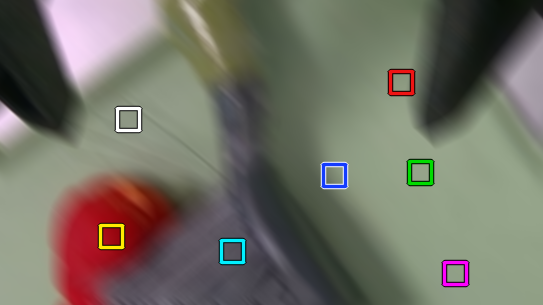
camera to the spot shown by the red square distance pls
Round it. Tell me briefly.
I'd say 21 centimeters.

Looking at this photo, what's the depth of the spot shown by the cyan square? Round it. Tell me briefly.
Around 20 centimeters.

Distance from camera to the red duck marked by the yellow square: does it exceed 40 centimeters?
No

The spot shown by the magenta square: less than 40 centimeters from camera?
Yes

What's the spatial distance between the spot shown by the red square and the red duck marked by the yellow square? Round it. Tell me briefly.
12 centimeters or so.

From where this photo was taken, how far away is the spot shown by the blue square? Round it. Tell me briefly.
22 centimeters or so.

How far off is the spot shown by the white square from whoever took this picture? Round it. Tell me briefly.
The camera is 23 centimeters from the spot shown by the white square.

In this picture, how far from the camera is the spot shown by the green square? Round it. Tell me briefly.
It's about 22 centimeters away.

